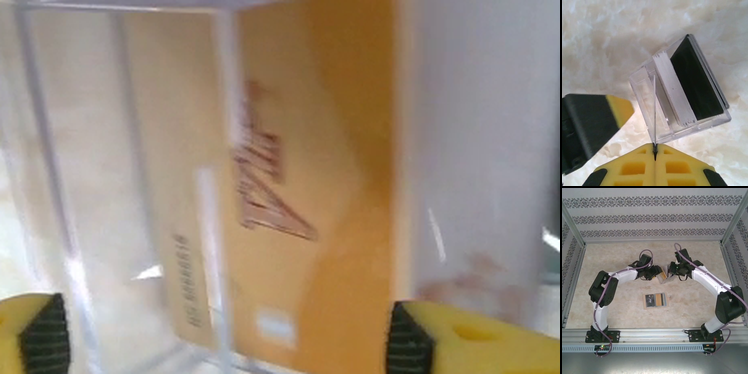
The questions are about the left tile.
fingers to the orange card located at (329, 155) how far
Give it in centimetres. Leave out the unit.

3.6

